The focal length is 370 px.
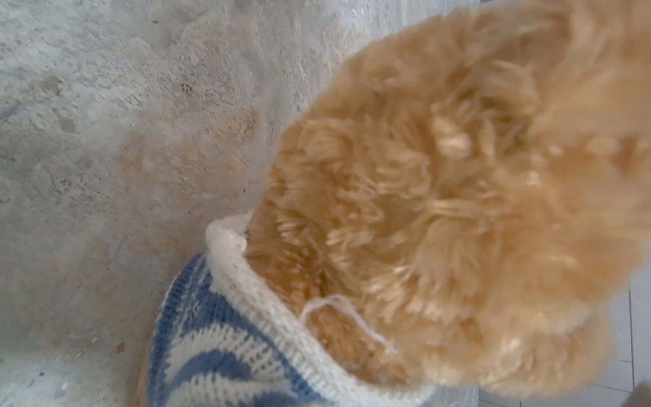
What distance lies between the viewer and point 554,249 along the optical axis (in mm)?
81

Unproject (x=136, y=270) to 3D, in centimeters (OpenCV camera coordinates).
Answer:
(-7.7, 2.6, 13.5)

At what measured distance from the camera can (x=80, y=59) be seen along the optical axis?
4.65 inches

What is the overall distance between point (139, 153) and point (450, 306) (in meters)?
0.121

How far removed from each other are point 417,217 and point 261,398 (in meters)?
0.048

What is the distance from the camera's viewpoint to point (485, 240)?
8.0 cm

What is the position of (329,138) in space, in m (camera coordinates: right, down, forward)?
(0.000, -0.014, 0.090)

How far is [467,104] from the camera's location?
0.255 ft

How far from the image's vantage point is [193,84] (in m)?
0.163

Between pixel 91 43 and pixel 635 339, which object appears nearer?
pixel 91 43

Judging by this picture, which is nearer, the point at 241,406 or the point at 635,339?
the point at 241,406

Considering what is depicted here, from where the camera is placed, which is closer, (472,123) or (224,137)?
(472,123)

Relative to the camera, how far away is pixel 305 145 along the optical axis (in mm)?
94

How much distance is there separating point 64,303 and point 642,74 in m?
0.155

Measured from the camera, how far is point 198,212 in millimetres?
163

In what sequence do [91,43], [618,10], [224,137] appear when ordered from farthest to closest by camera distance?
[224,137], [91,43], [618,10]

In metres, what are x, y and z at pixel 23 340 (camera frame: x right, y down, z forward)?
(-0.098, 0.042, 0.100)

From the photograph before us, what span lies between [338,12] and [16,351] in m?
0.277

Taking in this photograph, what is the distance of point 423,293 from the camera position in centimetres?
8.3

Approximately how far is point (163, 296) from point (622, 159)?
0.144m

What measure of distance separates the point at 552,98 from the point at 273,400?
7.5 cm

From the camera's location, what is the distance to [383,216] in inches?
3.28

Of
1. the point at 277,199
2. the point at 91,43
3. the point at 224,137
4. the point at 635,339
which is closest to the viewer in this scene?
the point at 277,199
